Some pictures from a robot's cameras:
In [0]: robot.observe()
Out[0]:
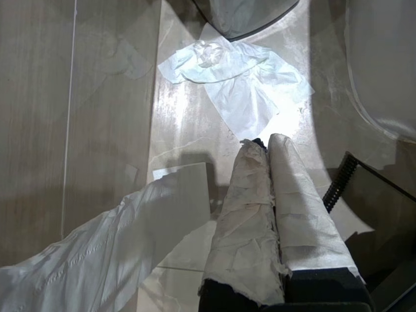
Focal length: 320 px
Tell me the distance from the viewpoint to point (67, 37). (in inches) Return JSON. {"answer_in": 12.2}
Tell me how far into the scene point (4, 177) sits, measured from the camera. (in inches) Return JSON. {"answer_in": 9.9}
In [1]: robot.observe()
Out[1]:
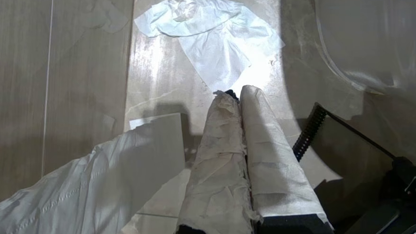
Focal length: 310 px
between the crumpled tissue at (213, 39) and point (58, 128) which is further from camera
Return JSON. {"answer": "crumpled tissue at (213, 39)"}
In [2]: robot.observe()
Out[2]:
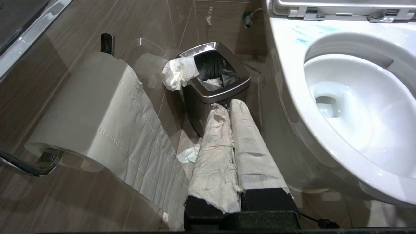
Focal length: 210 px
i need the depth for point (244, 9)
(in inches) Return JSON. {"answer_in": 37.7}
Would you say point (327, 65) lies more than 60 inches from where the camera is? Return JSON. {"answer": false}
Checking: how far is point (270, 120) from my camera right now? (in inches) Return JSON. {"answer_in": 31.9}
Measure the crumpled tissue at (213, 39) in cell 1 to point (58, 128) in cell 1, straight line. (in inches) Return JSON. {"answer_in": 12.8}
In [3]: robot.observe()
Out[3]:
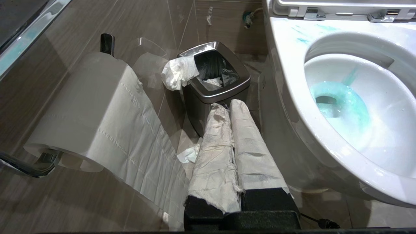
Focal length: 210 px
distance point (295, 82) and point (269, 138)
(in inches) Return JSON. {"answer_in": 15.4}
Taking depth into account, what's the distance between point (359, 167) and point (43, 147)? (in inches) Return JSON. {"answer_in": 16.7}
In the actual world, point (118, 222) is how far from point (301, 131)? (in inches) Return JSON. {"answer_in": 15.7}
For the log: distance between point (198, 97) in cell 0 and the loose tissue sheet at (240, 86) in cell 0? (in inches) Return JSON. {"answer_in": 3.0}
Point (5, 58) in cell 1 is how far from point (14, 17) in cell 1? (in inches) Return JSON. {"answer_in": 1.4}
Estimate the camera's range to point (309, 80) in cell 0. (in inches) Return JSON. {"answer_in": 22.9}
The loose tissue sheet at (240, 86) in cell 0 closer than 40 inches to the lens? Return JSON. {"answer": true}
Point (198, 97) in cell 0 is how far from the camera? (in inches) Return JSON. {"answer_in": 22.9}
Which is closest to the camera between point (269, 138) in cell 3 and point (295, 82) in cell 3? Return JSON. {"answer": "point (295, 82) in cell 3"}
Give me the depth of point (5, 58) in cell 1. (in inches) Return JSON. {"answer_in": 10.0}
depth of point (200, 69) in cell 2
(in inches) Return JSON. {"answer_in": 30.0}
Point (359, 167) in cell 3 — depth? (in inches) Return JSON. {"answer_in": 13.7}
